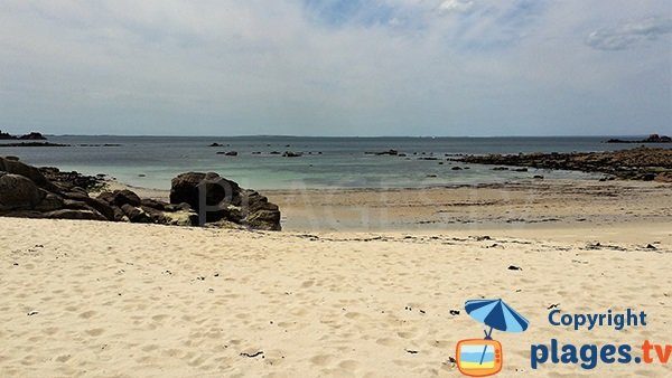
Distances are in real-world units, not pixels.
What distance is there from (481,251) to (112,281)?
6.62 m

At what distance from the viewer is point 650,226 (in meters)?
14.7

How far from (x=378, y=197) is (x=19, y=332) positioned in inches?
804

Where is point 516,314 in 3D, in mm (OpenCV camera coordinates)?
(2137, 1489, 5543)

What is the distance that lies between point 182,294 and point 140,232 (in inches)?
195

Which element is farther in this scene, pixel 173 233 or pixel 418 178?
pixel 418 178

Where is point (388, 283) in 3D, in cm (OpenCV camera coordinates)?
(77, 140, 695)

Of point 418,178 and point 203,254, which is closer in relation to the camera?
point 203,254

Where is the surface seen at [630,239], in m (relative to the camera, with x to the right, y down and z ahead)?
(7.80, 1.35, 12.45)

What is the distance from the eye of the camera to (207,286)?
6.65 meters

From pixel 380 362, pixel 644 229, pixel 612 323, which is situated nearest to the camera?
pixel 380 362

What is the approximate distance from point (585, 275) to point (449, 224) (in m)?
9.01

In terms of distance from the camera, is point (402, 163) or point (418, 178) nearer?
point (418, 178)

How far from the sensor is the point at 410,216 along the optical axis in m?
18.1

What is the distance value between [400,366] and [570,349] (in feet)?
5.79

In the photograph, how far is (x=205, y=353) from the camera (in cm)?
448

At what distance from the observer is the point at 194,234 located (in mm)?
10766

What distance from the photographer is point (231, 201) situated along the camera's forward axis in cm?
1683

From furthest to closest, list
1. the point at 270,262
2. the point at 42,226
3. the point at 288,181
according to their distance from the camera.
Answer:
the point at 288,181, the point at 42,226, the point at 270,262

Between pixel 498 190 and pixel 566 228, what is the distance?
12.5 meters

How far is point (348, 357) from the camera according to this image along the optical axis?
4.44m

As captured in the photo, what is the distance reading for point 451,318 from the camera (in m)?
5.42

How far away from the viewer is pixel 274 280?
279 inches
